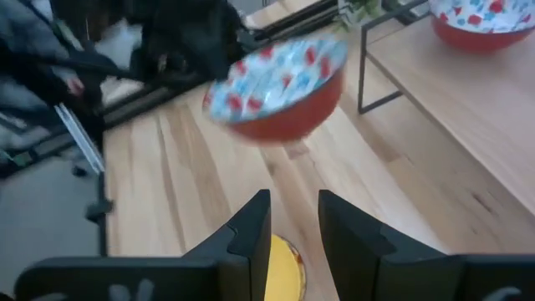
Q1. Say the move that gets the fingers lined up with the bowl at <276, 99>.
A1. 0.1 inches left and 0.6 inches up

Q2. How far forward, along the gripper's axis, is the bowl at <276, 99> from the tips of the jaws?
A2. Approx. 5.4 inches

